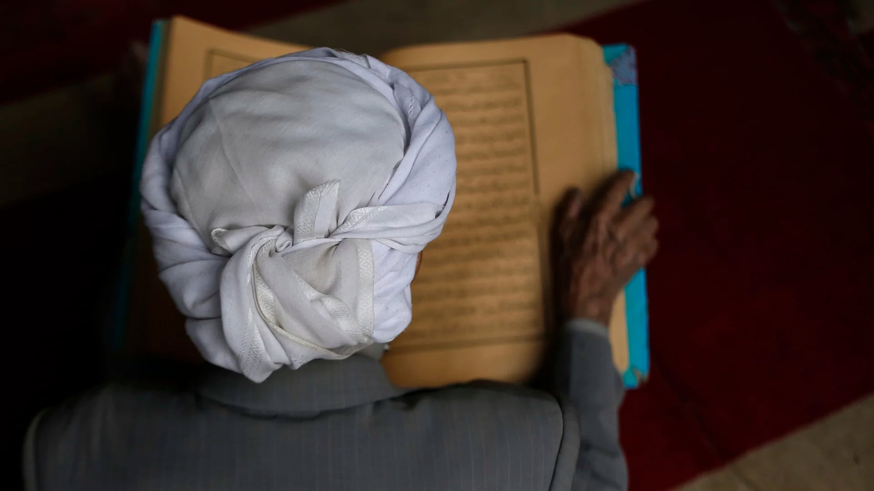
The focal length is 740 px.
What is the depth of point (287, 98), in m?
0.54
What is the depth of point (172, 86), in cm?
83.7
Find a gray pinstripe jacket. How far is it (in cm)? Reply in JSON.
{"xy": [339, 429], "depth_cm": 62.3}
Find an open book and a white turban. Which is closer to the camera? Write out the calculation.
Open book: at (495, 203), depth ≈ 83.0 cm
White turban: at (298, 208), depth ≈ 50.8 cm
Comparison: 50.8 < 83.0
Closer to the camera: white turban
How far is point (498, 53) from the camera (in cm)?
85.2
